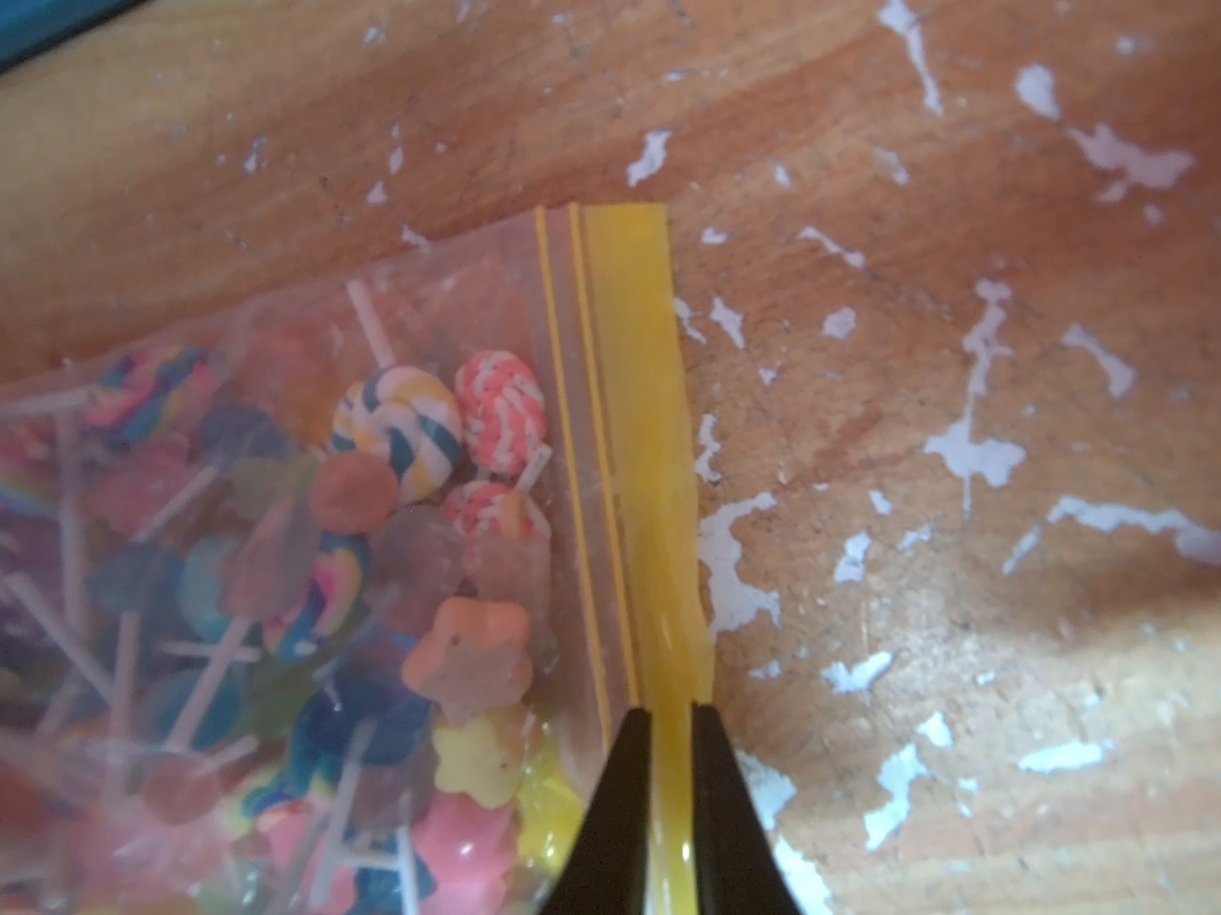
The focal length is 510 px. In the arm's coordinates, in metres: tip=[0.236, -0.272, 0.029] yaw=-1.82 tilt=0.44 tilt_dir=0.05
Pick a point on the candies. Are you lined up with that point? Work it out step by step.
Candies: at (397, 432)
Where the gripper would land: (669, 703)
Offset right in the image ≈ -0.055 m
Offset up in the image ≈ 0.052 m
Image right, in the arm's axes = (cos(yaw), sin(yaw)) = (cos(-1.82), sin(-1.82)) = (-0.247, -0.969)
Image up, in the arm's axes = (-sin(yaw), cos(yaw)) = (0.969, -0.247)
Move = offset right × image right + offset up × image up = -0.055 × (-0.247, -0.969) + 0.052 × (0.969, -0.247) = (0.064, 0.040) m
New position = tip + move = (0.236, -0.272) + (0.064, 0.040) = (0.300, -0.232) m
Distance to move = √(0.064² + 0.040²) = 0.075 m
Lined up (within 0.02 m)? 0.075 ≥ 0.02, so no
